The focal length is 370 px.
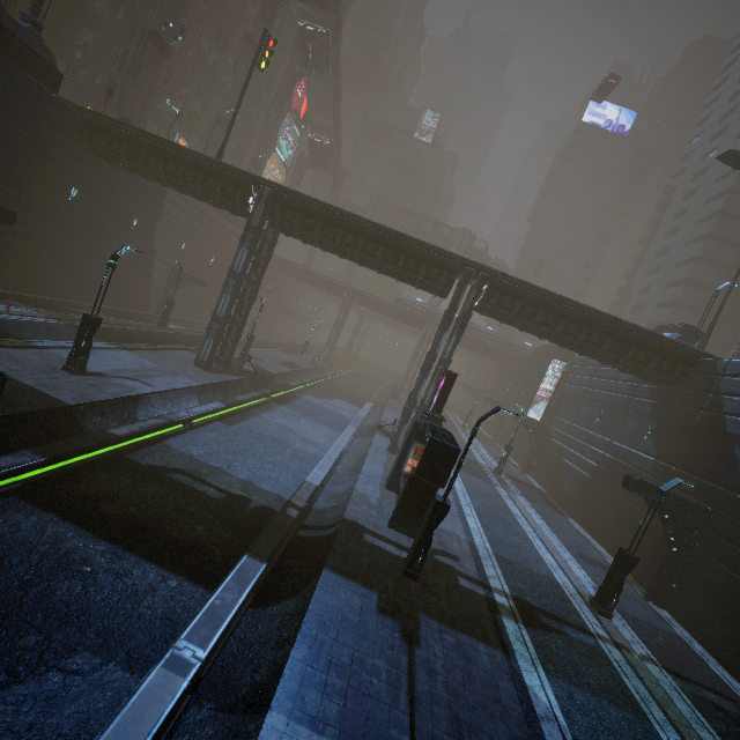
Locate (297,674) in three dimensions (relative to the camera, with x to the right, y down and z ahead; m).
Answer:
(-1.29, 5.45, 6.61)

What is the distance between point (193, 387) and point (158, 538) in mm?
11282

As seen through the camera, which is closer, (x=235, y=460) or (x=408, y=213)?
(x=235, y=460)

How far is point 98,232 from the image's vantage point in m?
27.4

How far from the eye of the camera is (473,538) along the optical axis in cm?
1545

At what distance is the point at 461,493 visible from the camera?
2075 cm

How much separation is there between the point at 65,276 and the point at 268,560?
2810 cm

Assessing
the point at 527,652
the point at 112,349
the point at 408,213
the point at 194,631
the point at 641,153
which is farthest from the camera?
the point at 641,153

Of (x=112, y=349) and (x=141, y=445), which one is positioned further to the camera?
(x=112, y=349)

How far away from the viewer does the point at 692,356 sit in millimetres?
20203

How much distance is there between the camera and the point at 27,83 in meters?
19.9

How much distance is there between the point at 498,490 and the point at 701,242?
156ft

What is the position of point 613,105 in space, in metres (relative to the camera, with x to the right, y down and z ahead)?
(49.50, -53.73, 75.25)

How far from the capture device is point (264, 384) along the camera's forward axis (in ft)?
96.3

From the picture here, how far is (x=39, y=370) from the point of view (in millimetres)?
14164

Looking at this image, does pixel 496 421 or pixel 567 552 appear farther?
pixel 496 421

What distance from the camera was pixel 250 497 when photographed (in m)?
13.6

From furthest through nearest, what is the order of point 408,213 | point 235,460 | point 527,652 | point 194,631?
point 408,213 → point 235,460 → point 527,652 → point 194,631

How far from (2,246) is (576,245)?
287 feet

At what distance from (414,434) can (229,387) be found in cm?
1332

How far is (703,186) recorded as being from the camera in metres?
51.8

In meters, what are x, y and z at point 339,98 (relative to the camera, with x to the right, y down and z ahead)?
(-4.26, -37.72, 51.47)

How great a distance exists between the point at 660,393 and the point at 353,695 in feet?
77.9
